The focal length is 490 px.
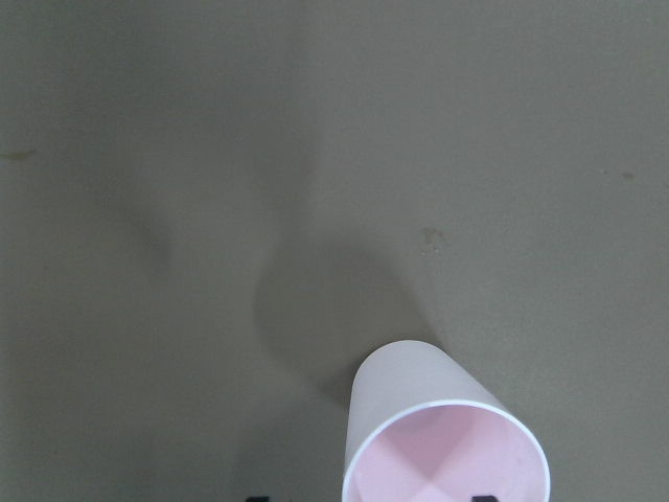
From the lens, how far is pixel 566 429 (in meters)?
0.268

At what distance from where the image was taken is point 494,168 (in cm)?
23.6

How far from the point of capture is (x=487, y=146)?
234 mm

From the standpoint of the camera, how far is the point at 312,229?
23.8 centimetres

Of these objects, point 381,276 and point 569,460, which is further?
point 569,460

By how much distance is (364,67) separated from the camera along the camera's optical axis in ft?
0.734

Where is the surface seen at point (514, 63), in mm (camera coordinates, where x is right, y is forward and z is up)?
(84, 226, 89)

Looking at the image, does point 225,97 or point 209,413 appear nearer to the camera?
point 225,97

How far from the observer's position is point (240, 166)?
230mm

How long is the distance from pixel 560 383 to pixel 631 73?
160mm

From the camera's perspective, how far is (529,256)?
0.808ft

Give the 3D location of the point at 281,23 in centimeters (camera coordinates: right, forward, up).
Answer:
(-2.4, 21.8, 10.3)

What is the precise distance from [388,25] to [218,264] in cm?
13.7

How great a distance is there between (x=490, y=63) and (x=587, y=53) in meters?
0.046

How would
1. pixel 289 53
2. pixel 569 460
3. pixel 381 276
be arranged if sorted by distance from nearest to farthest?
1. pixel 289 53
2. pixel 381 276
3. pixel 569 460

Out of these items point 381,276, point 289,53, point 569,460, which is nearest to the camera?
point 289,53

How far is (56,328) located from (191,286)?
0.071 m

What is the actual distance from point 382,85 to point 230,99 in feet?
0.231

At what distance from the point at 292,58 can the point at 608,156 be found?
0.524 feet

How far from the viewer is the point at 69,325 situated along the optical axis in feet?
0.795

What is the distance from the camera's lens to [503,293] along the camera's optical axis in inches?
9.82

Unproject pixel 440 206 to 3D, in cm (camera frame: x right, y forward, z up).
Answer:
(5.2, 23.9, 2.3)

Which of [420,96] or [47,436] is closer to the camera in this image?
[420,96]
